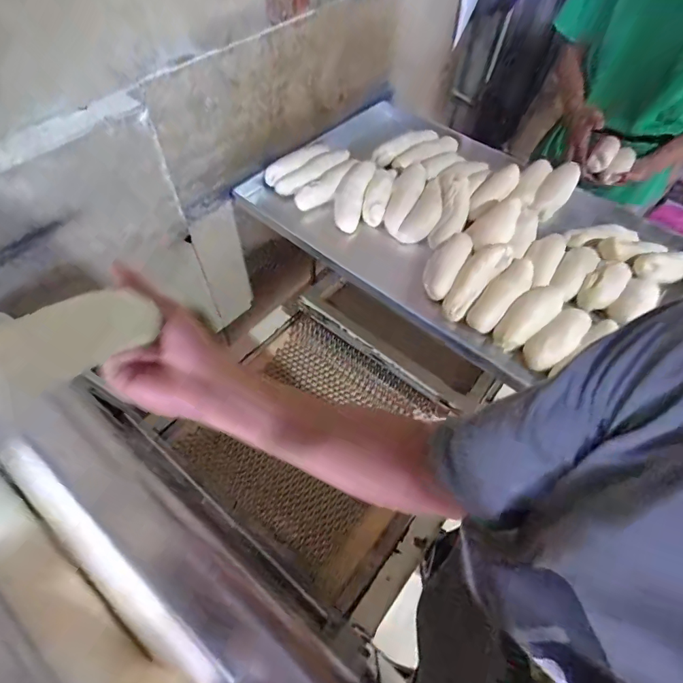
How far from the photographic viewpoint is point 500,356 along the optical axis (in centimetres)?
58.0

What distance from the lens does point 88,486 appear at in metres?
0.394

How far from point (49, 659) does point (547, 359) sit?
0.628 metres

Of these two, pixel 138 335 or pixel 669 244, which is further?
pixel 669 244

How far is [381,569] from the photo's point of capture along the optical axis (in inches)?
24.12

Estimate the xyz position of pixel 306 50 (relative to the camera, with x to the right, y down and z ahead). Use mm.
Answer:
(-59, -488, 683)

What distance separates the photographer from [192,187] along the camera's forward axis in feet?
2.218

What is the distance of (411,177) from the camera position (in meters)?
0.767

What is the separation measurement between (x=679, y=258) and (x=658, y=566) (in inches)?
26.95

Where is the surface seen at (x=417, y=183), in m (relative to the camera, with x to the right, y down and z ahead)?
(0.141, -0.294, 0.759)

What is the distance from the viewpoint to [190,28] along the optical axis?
60.0 cm

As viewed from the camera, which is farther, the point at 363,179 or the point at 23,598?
the point at 363,179

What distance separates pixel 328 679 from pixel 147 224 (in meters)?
0.641

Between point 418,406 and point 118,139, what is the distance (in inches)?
24.21

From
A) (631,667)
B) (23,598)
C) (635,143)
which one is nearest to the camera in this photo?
(631,667)

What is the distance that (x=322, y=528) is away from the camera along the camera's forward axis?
2.067ft

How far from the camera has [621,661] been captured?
0.611 feet

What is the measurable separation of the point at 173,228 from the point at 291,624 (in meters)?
0.608

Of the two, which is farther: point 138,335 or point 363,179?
point 363,179

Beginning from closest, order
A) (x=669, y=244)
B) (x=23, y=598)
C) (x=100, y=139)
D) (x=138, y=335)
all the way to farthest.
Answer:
(x=138, y=335), (x=23, y=598), (x=100, y=139), (x=669, y=244)

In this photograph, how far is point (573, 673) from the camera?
0.693 feet

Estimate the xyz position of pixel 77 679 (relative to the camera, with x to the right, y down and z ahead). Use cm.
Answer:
(-20.5, 26.2, 31.7)

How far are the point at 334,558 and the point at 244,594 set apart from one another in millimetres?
292
